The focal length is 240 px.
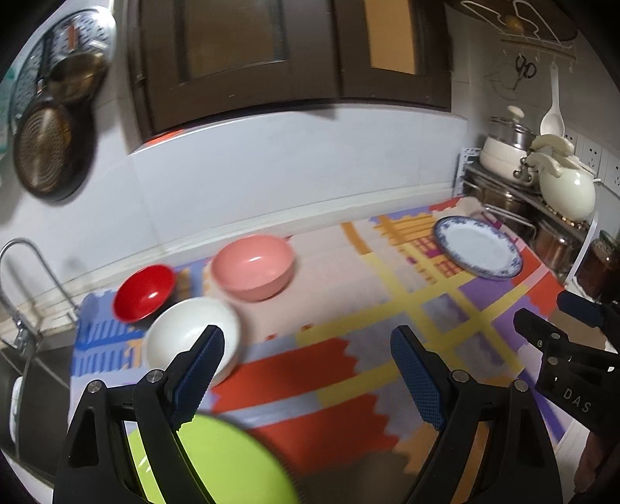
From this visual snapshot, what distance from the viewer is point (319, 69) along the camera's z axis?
267mm

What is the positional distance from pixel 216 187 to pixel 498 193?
0.582m

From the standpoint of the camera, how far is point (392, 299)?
322 millimetres

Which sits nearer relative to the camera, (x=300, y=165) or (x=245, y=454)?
(x=245, y=454)

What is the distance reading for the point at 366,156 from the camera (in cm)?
42.0

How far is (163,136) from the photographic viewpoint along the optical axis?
308 millimetres

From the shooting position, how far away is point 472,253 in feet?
1.246

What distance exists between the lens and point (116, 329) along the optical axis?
0.989 feet

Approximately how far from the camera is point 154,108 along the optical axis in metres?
0.285

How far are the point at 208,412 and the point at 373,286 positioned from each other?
0.280m

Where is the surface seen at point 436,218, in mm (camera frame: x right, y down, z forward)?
(297, -102, 484)

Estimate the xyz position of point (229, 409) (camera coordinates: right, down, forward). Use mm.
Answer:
(-86, 160, 215)

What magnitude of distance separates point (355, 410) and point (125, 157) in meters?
0.473

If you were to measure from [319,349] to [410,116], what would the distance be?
463 mm

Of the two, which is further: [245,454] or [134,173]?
[134,173]

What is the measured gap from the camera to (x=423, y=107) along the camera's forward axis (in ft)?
1.408

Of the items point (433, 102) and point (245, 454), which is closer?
point (245, 454)

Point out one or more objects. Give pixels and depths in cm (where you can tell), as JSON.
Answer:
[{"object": "pink bowl", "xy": [251, 267], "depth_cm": 37.7}, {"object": "lime green plate", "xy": [224, 461], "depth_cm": 15.5}, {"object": "curved tap", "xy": [23, 336]}, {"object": "white bowl", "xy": [186, 341]}, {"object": "patchwork mat", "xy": [341, 371], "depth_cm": 24.7}, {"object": "red bowl", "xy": [143, 290], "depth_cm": 32.0}]
